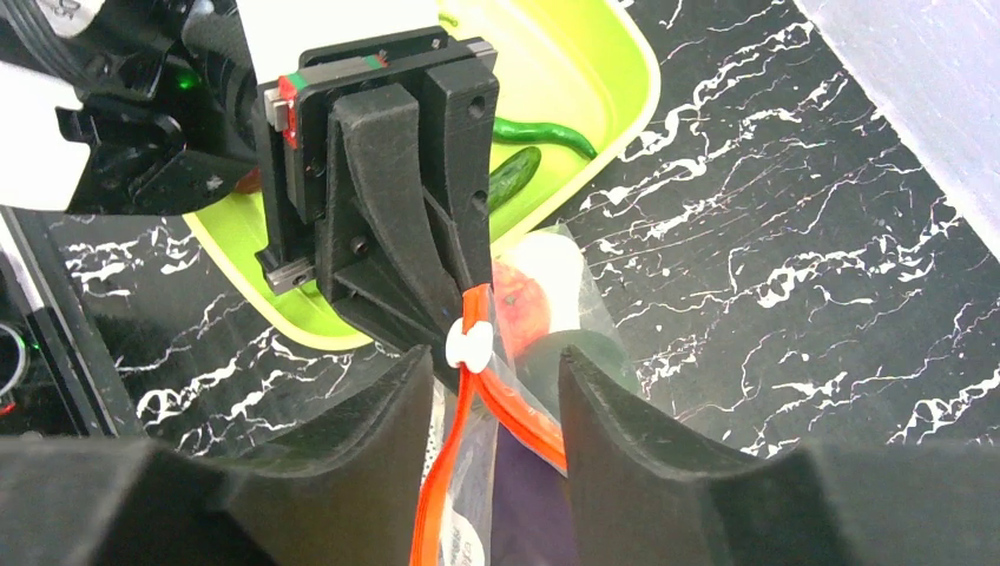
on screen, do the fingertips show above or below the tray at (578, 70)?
The fingertips appear below the tray at (578, 70) in the picture.
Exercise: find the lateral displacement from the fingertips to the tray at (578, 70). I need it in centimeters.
Measured left/right from the fingertips, the tray sits 8.4 cm to the right.
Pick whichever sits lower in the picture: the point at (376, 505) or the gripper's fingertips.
In the picture, the point at (376, 505) appears lower than the gripper's fingertips.
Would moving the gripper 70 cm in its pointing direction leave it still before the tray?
no
